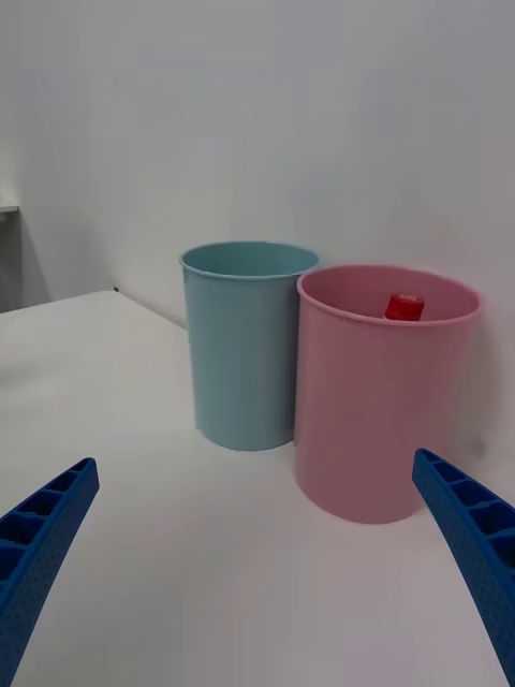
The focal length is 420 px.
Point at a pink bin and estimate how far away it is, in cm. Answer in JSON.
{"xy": [364, 399], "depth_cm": 35.9}
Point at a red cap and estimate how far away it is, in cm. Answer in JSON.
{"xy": [399, 306], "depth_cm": 40.9}
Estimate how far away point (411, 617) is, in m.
0.335
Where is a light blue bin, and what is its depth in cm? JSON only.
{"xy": [241, 313], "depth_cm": 43.1}
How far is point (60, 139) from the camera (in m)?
1.031
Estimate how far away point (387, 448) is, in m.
0.376
